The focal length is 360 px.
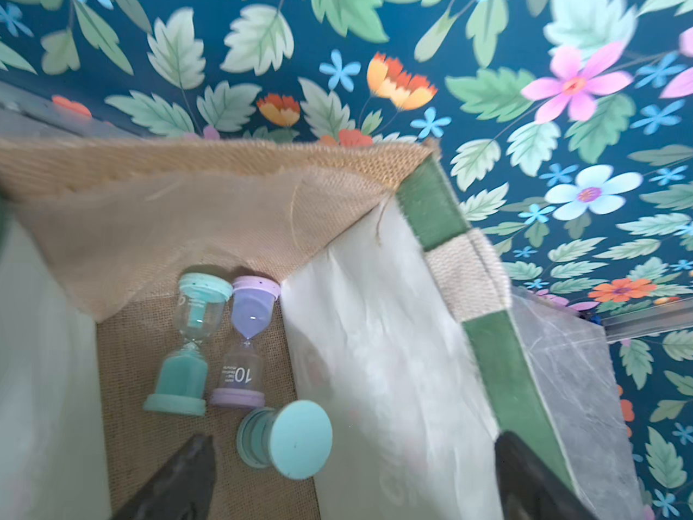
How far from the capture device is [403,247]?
0.207 meters

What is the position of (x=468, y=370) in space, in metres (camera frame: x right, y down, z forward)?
(0.065, 0.055, 0.194)

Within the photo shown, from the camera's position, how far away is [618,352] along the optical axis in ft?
2.131

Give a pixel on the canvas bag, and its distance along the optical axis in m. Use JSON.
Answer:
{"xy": [195, 169], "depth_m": 0.140}

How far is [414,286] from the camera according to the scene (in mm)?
209

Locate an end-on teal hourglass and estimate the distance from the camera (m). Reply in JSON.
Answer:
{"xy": [290, 438], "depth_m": 0.241}

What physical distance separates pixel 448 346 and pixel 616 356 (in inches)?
25.26

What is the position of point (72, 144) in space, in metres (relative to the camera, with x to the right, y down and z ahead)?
(-0.079, -0.032, 0.108)

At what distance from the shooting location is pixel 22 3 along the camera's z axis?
279mm

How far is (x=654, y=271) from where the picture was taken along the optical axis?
0.500 metres

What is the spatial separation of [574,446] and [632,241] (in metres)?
0.272

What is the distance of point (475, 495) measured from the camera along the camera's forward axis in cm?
19.2

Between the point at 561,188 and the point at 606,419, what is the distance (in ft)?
1.245

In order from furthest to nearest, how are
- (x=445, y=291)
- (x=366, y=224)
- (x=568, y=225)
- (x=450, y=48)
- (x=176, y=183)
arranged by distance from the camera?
(x=568, y=225) → (x=450, y=48) → (x=366, y=224) → (x=445, y=291) → (x=176, y=183)

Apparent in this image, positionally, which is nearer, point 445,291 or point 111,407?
point 445,291

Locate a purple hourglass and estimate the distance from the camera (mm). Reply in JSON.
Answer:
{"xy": [247, 346], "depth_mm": 316}

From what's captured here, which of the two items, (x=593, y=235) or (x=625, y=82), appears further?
(x=593, y=235)

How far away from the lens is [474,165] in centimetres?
36.6

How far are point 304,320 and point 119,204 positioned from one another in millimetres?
198

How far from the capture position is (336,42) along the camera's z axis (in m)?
0.276
